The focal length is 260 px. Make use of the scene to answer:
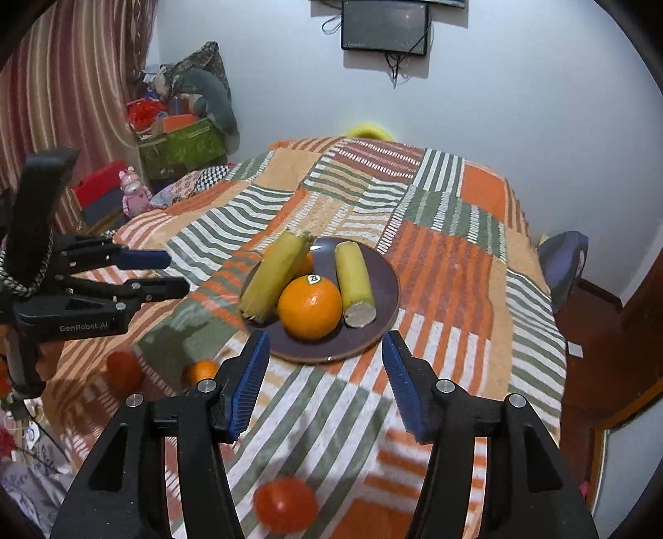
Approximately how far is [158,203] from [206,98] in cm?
83.7

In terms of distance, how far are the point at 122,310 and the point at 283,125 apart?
150.5 cm

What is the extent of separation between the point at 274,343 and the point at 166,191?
103.9cm

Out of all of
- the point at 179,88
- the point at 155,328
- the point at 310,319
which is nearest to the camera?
the point at 310,319

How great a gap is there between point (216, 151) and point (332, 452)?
1.753 meters

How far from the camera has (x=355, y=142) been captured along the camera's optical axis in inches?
22.18

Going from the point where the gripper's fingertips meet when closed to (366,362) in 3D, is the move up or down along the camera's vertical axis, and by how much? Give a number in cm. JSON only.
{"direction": "down", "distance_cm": 5.0}

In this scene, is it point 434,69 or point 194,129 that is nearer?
point 434,69

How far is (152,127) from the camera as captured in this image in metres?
1.097

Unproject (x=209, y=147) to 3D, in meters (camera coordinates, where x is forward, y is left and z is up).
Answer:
(1.380, 0.730, 0.817)

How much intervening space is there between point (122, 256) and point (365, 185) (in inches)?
17.37

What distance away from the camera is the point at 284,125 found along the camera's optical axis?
131.1cm

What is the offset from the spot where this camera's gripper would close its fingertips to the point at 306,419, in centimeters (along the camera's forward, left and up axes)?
(7.4, 1.6, -9.3)

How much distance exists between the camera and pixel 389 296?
28.8cm

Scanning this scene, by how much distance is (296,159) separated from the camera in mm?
530

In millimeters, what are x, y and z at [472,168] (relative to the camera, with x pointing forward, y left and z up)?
(526, -373, 269)

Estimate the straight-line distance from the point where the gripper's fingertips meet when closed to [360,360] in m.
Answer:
0.130

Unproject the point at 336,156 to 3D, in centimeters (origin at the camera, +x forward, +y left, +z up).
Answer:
(51.9, -2.8, 25.8)

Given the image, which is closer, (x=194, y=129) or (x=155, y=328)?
(x=155, y=328)

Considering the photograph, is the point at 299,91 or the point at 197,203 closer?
the point at 197,203

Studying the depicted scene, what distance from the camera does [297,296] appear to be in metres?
0.251

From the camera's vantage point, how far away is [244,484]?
154mm

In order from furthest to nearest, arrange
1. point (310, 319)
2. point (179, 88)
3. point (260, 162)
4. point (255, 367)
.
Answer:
point (179, 88) → point (260, 162) → point (310, 319) → point (255, 367)

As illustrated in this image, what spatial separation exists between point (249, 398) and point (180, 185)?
1.146m

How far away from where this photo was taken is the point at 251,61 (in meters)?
1.062

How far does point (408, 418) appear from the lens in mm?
73

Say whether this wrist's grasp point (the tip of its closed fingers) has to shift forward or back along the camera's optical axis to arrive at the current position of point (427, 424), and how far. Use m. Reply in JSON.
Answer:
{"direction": "back", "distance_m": 0.068}
